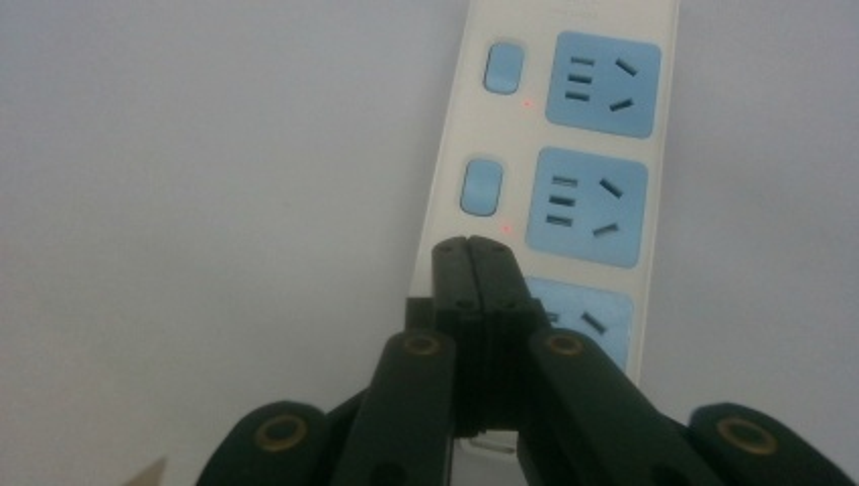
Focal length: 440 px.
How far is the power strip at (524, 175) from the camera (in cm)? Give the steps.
True size ≈ 7.1 cm
Opposite edges: (436, 165), (660, 191)
Size in pixels = √((660 − 436)² + (191 − 165)²) = 226 px
Depth = focal length × true size / size in pixels = 440 × 7.1 / 226 = 13.8 cm
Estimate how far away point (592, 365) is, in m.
0.067
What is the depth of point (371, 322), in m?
0.163
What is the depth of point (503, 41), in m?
0.152
